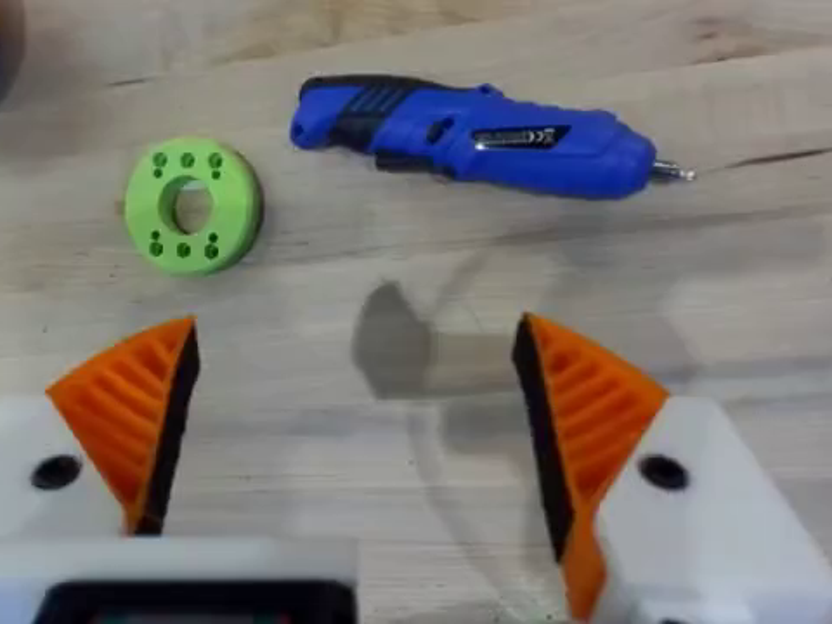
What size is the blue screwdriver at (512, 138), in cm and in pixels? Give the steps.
True span ~ 20.1 cm
Edge pixels: (299, 108), (661, 159)
Span in pixels = sqrt((661 - 299)**2 + (159 - 108)**2) = 366 px
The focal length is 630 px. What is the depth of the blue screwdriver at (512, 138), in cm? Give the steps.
Depth = focal length * true span / span in pixels = 630 * 20.1 / 366 = 34.6 cm
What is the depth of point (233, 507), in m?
0.422
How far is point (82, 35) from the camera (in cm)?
44.0
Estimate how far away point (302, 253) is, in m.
0.409
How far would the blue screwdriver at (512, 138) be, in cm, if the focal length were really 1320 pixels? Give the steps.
Depth = focal length * true span / span in pixels = 1320 * 20.1 / 366 = 72.5 cm
